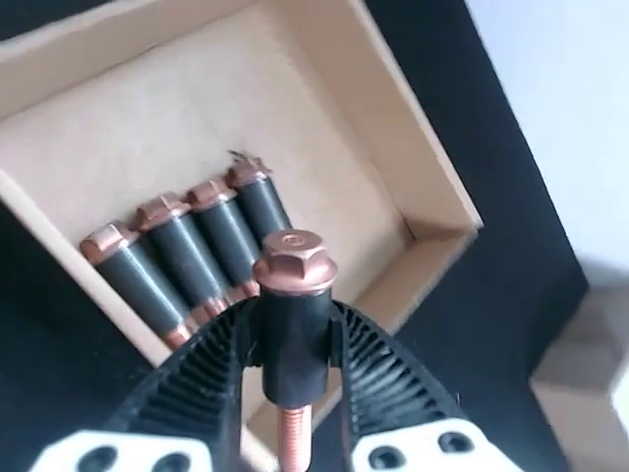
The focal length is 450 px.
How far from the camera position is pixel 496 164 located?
367mm

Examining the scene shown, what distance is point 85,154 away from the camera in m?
0.194

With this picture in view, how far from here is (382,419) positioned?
3.33 inches

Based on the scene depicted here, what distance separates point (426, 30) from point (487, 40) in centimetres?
7.7

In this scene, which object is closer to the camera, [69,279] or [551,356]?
[69,279]

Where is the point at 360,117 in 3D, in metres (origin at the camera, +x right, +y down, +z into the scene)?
(0.033, -0.072, 0.287)

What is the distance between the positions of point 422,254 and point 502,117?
0.171 meters

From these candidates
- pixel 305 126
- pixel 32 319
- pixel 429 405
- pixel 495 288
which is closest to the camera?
pixel 429 405

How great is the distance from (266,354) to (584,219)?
1.275ft

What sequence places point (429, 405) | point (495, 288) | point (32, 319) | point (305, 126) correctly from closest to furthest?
point (429, 405) < point (32, 319) < point (305, 126) < point (495, 288)

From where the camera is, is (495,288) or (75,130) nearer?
(75,130)

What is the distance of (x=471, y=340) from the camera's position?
0.314 metres

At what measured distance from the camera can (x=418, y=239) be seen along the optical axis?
31.1cm

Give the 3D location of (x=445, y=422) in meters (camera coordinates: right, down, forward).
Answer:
(0.025, 0.035, 0.080)

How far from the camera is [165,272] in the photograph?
20.8 centimetres

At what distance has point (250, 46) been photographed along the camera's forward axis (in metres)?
0.252

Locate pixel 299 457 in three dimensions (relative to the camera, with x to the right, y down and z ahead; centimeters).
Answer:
(-0.3, 7.0, 13.7)

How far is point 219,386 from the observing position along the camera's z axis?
0.091m

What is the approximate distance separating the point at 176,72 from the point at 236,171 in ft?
0.186

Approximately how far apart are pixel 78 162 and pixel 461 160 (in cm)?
26.2

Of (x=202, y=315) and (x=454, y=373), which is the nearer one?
(x=202, y=315)

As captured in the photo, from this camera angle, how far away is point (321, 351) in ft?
0.396

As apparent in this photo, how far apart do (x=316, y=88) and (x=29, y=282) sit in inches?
7.41
